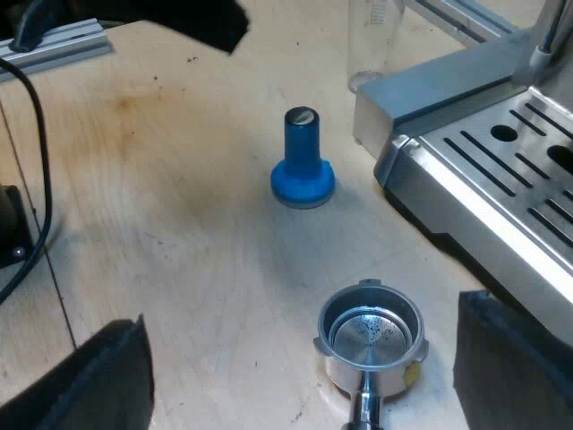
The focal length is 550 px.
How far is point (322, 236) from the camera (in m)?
0.405
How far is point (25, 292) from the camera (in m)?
0.377
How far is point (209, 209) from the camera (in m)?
0.425
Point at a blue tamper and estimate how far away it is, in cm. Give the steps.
Pixel: (303, 178)
Endpoints: (303, 107), (303, 208)
Span in the image = 208 - 107 = 101 px
Real span ≈ 7.6 cm
Distance = focal length · real span / span in the image = 550 · 7.6 / 101 = 41.4 cm
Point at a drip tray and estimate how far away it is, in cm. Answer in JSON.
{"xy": [484, 179], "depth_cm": 36.1}
